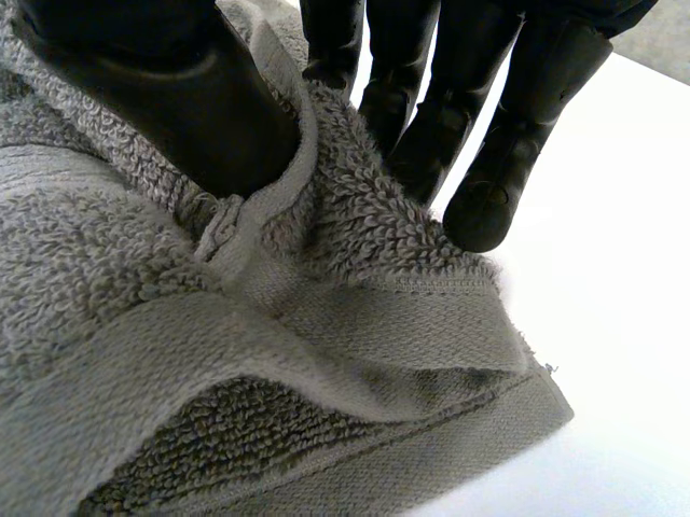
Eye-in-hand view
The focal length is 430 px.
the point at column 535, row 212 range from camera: 30.7 cm
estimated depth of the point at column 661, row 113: 44.1 cm
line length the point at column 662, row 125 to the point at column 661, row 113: 3.0 cm
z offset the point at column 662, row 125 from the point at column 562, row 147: 5.7 cm
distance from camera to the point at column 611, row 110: 42.6 cm
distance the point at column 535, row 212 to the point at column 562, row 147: 9.9 cm
